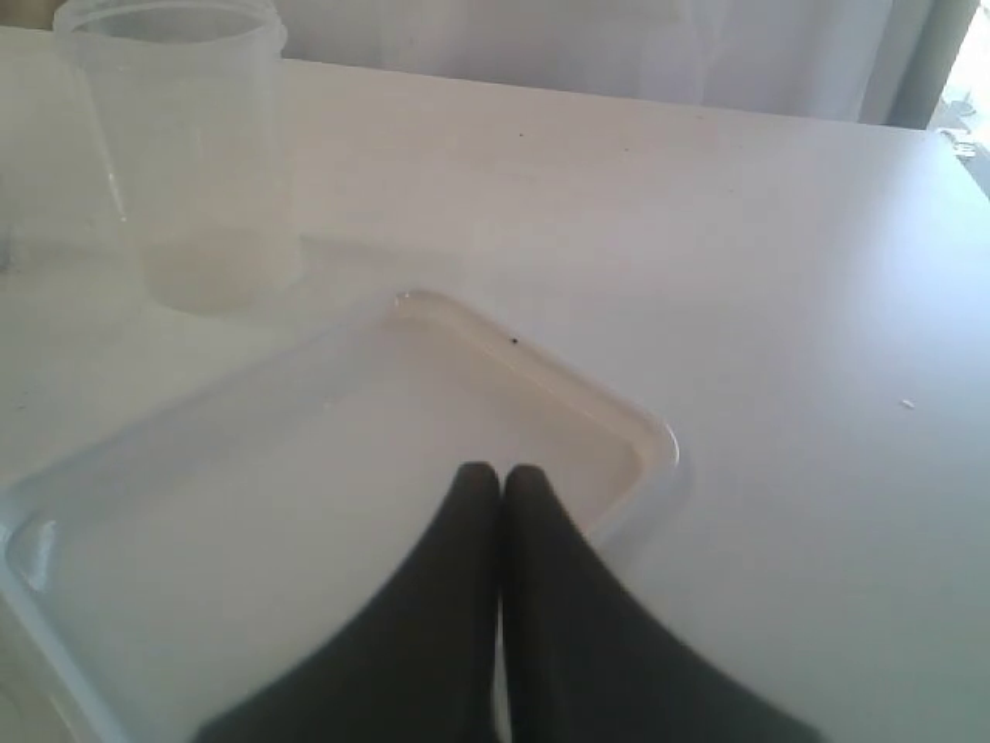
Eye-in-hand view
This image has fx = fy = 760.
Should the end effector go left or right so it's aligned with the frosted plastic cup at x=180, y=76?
Left, I think.

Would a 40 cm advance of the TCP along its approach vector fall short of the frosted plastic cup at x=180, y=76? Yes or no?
No.

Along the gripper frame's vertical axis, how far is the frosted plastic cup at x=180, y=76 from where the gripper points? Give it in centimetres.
Shift 6.5 cm up.

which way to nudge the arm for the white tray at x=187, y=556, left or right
Should be left.

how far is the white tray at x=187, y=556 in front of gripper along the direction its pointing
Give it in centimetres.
12.3 cm or so.

